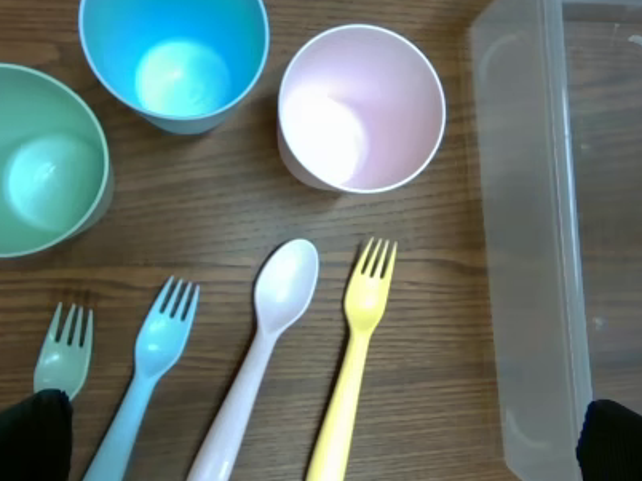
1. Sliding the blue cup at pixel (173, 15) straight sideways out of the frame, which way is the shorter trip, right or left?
left
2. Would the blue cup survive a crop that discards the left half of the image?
no
